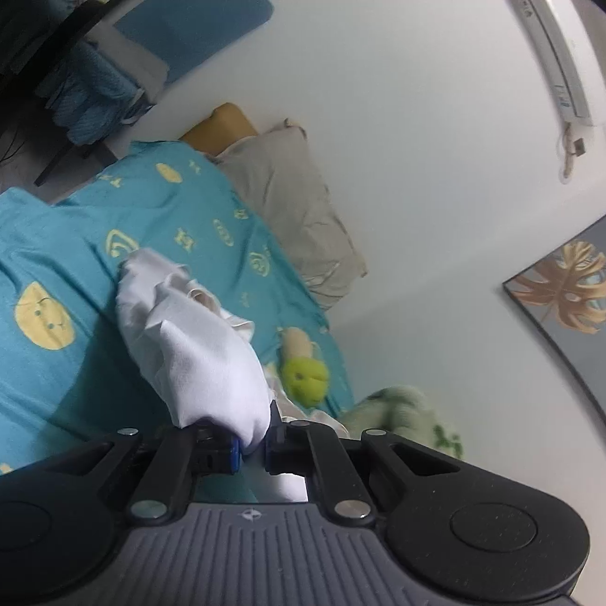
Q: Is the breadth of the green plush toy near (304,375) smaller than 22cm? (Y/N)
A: Y
